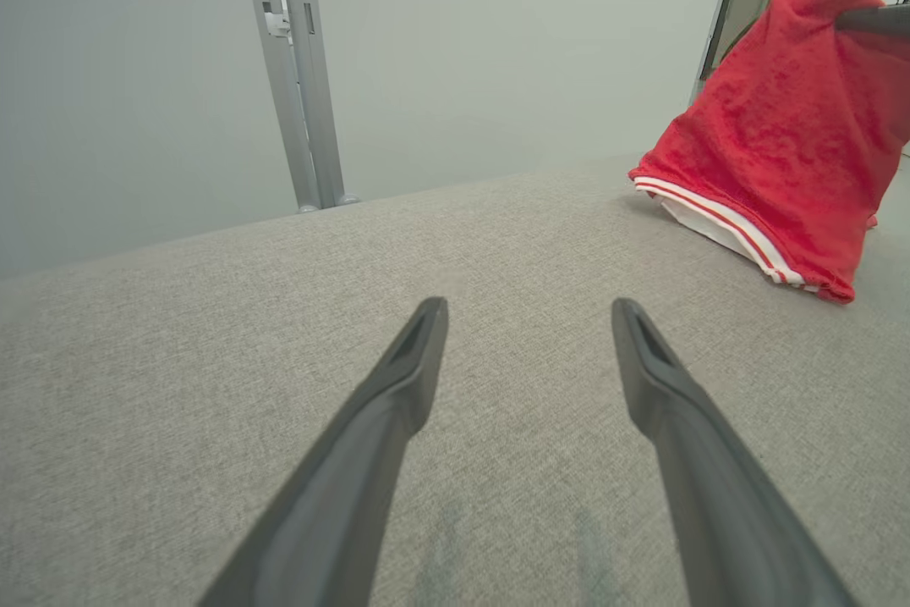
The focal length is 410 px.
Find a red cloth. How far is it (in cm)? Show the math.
Pixel: (819, 97)
Edges: (719, 68), (894, 173)
Size in the image = sqrt((894 - 719)^2 + (173 - 68)^2) = 204 px
Physical size: about 15.3 cm
Depth = focal length * physical size / size in the image = 410 * 15.3 / 204 = 30.8 cm
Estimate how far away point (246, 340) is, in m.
0.200
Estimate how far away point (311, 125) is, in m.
0.590
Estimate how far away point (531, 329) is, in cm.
22.7
